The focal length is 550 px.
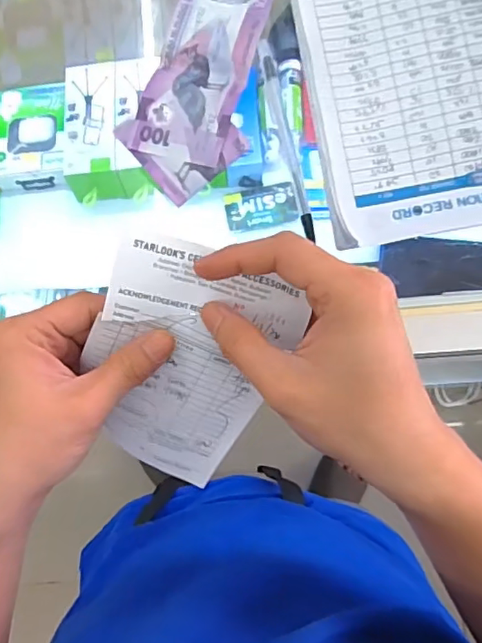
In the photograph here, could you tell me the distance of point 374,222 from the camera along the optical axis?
37.7 centimetres

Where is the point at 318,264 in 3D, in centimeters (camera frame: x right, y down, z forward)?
(3.4, -2.5, 25.5)

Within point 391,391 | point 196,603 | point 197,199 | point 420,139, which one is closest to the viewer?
point 391,391

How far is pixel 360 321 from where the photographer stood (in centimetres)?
24.7

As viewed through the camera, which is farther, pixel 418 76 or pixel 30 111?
pixel 30 111

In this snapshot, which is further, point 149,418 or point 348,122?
point 348,122

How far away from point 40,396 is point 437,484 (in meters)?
0.193

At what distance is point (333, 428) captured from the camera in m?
0.253

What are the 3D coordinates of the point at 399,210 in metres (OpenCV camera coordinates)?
(0.102, -0.071, 0.379)

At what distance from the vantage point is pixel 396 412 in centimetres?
25.2

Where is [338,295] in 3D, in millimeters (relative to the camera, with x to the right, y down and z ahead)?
(42, -10, 250)

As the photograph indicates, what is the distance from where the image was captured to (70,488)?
4.010 feet

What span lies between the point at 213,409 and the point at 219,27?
0.897ft

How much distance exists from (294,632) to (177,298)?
0.188 meters

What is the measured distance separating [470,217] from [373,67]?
0.401 feet

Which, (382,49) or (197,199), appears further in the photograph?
(197,199)

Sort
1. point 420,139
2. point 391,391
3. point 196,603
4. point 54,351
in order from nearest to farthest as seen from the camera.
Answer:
point 391,391 → point 54,351 → point 196,603 → point 420,139

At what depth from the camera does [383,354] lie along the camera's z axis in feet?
0.811

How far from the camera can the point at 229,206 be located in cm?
66.0

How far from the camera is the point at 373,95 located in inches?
15.54

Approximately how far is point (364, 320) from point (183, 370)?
109 millimetres

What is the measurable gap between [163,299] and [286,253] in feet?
0.235

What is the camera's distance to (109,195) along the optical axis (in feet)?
2.121
